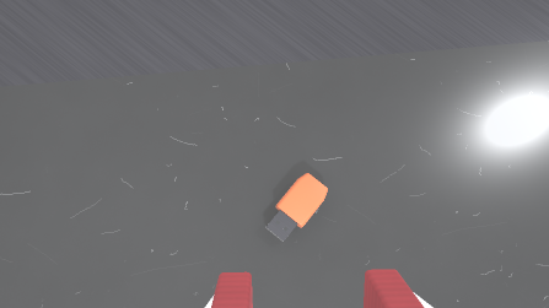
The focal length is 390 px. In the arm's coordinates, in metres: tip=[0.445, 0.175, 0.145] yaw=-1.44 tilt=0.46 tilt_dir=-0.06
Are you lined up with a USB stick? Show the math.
USB stick: at (297, 205)
Where the gripper would land: (272, 286)
Error right in the image ≈ 0.014 m
Error up in the image ≈ 0.040 m
Image right, in the arm's axes = (cos(yaw), sin(yaw)) = (cos(-1.44), sin(-1.44)) = (0.130, -0.991)
Image up, in the arm's axes = (-sin(yaw), cos(yaw)) = (0.991, 0.130)
Move = error right × image right + error up × image up = 0.014 × (0.130, -0.991) + 0.040 × (0.991, 0.130) = (0.041, -0.009) m
New position = tip + move = (0.445, 0.175) + (0.041, -0.009) = (0.486, 0.166) m
Length of the move = √(0.041² + (-0.009)²) = 0.042 m
Lined up (within 0.02 m)? 0.042 ≥ 0.02, so no
